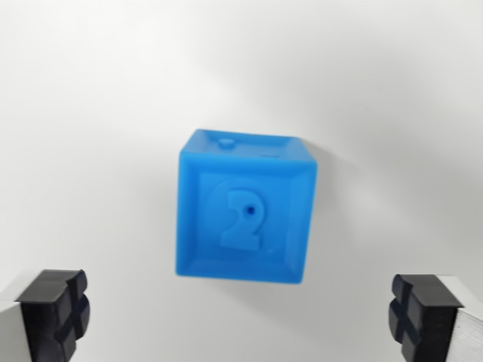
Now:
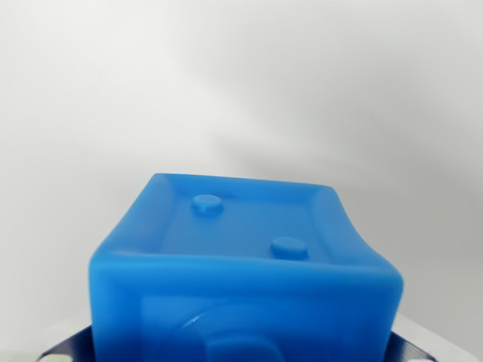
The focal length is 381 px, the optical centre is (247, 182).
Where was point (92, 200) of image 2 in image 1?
[109, 185]
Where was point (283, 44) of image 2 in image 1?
[285, 41]
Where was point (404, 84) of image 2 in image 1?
[397, 77]
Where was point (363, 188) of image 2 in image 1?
[359, 175]
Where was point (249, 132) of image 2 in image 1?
[254, 122]
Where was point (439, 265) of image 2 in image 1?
[430, 247]
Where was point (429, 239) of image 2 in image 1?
[421, 222]
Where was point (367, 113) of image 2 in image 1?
[362, 104]
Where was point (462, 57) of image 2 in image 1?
[451, 52]
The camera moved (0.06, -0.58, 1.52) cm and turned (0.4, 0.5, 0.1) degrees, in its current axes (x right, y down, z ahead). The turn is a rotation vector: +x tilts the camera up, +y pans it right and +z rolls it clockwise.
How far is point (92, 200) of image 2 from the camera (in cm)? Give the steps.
Match in image 1: (109, 185)
Lens distortion: small
Without the rotation = (109, 185) rotated by (-0.4, -0.5, -0.1) degrees = (105, 188)
Parallax in x = 105 - 92 = 13 px
Pixels from centre = 105 - 247 = -142 px
Depth = (focal length * move right - pixels from centre * move ahead) / parallax = (381 * 0.06 - (-142) * 1.52) / 13 = (22.86 - (-215.84)) / 13 = 238.7 / 13 = 18.4 cm
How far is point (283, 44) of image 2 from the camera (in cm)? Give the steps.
Match in image 1: (285, 41)
Lens distortion: small
Without the rotation = (285, 41) rotated by (-0.4, -0.5, -0.1) degrees = (281, 44)
Parallax in x = 281 - 283 = -2 px, too small to triangulate
Depth: about 16.8 cm
